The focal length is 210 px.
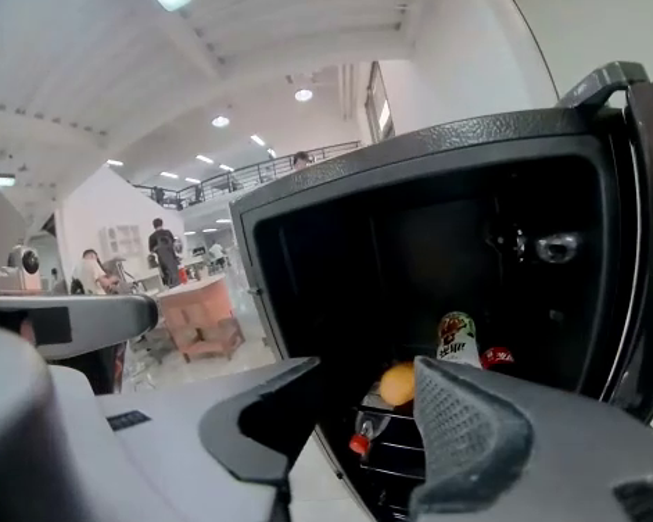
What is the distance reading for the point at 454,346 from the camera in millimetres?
315

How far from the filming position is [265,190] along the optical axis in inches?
8.78

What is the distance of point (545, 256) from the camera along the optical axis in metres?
0.127

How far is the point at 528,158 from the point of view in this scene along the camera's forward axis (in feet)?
0.305

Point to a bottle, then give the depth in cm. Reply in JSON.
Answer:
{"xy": [455, 336], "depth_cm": 34.1}

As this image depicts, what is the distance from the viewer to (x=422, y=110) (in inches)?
71.44

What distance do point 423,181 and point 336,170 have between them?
7.4 centimetres

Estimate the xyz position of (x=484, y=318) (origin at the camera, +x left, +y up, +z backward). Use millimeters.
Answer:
(-358, -138, -391)

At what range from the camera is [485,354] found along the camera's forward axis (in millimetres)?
290

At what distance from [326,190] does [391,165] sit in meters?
0.062

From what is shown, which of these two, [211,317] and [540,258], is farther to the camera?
[211,317]

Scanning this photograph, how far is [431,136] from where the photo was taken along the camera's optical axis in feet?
0.409

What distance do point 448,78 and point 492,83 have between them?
581mm

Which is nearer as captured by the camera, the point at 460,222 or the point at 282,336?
the point at 282,336

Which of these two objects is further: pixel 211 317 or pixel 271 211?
pixel 211 317

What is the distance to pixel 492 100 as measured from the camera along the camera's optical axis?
0.829 m

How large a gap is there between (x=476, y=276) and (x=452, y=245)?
0.295ft

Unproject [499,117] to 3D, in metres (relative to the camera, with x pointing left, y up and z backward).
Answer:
(-0.114, 0.100, -0.095)

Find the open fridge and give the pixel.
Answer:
(473, 175)
